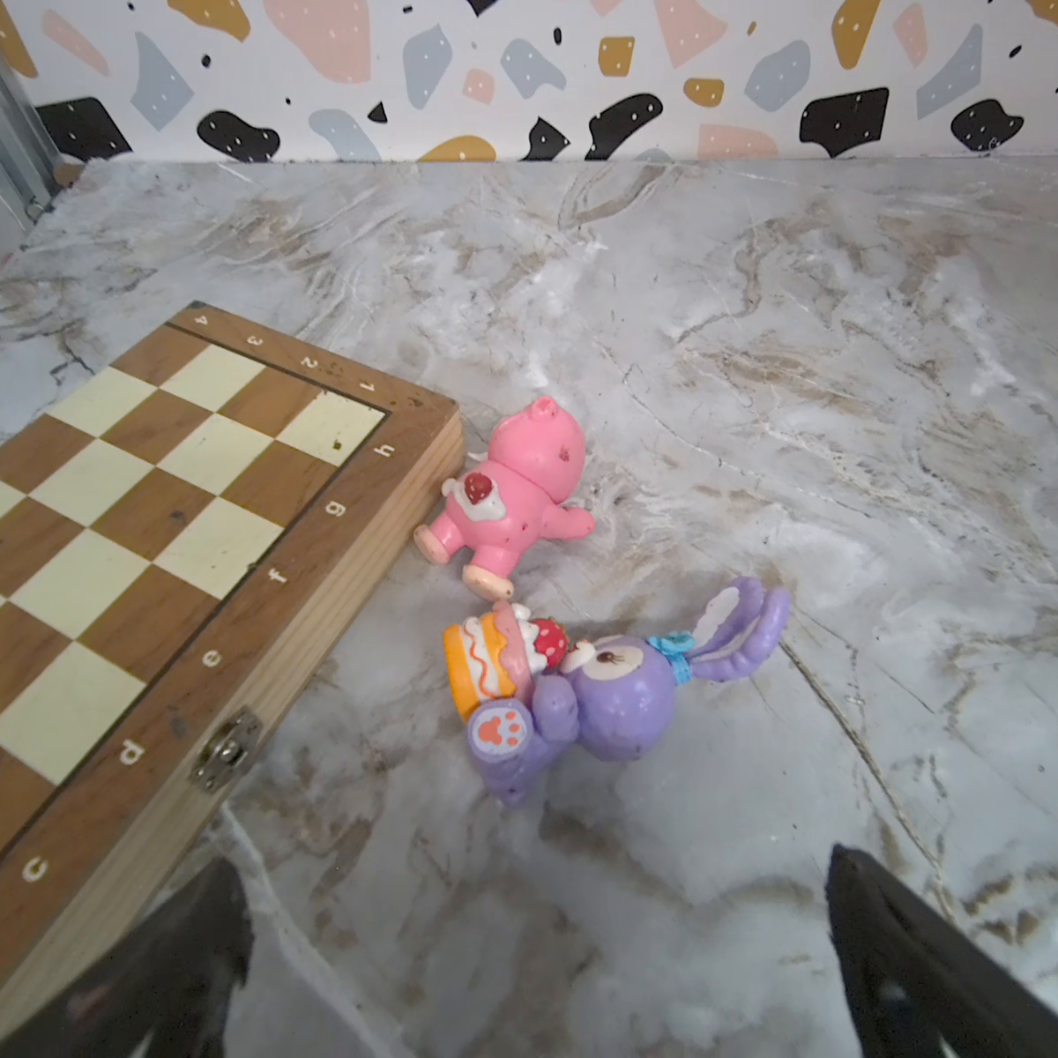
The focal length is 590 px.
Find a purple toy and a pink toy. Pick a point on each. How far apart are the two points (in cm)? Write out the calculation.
Purple toy: at (607, 707), depth ~ 14.4 cm
Pink toy: at (507, 509), depth ~ 18.4 cm
Gap in the image plane ~ 5.4 cm
Depth gap = 18.4 - 14.4 = 4.0 cm
Straight-line distance = sqrt(gap in the image plane**2 + depth gap**2) = sqrt(5.4**2 + 4.0**2) = 6.7 cm
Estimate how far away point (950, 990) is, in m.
0.066
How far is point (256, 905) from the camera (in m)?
0.146
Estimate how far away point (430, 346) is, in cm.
26.6
